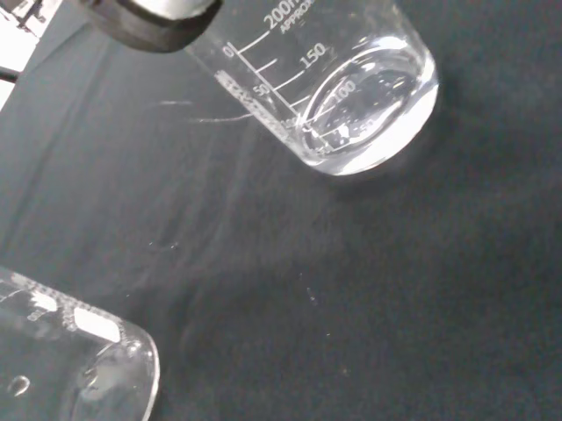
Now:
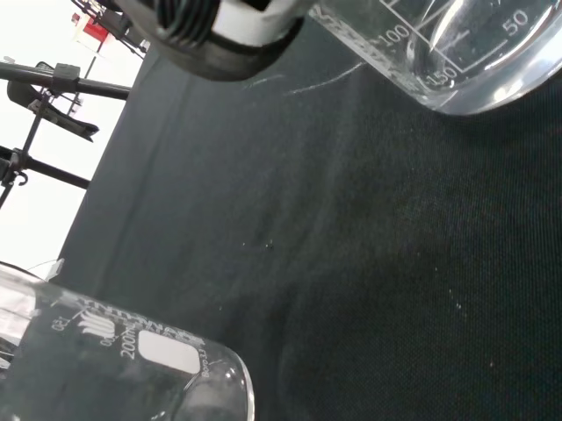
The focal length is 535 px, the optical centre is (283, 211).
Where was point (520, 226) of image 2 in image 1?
[353, 251]
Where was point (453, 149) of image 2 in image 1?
[319, 193]
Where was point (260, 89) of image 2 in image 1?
[168, 110]
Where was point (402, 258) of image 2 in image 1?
[279, 265]
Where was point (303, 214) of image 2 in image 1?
[205, 225]
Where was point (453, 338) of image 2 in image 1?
[307, 319]
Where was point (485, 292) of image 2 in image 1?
[329, 291]
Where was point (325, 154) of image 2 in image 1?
[226, 180]
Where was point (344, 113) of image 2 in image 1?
[243, 150]
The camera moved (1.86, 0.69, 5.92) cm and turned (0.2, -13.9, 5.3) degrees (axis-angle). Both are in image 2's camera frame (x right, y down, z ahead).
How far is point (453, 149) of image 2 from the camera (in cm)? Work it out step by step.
Same point in image 1: (319, 193)
Lens distortion: small
Corrected for the turn = (319, 193) rotated by (-0.2, 13.9, -5.3) degrees = (452, 184)
Shift in y = 184 - 149 = 35 px
Pixels from centre = 184 - 211 = -27 px
Depth = (focal length × move down - pixels from centre × move ahead) / shift = (535 × 0.69 - (-27) × 5.92) / 35 = (369.15 - (-159.84)) / 35 = 528.99 / 35 = 15.1 cm
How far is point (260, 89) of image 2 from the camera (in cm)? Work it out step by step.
Same point in image 1: (168, 110)
Lens distortion: small
Corrected for the turn = (168, 110) rotated by (-0.2, 13.9, -5.3) degrees = (291, 119)
Shift in x = 291 - 260 = 31 px
Pixels from centre = 291 - 283 = 8 px
Depth = (focal length × move right - pixels from centre × move ahead) / shift = (535 × 1.86 - 8 × 5.92) / 31 = (995.1 - 47.36) / 31 = 947.74 / 31 = 30.6 cm
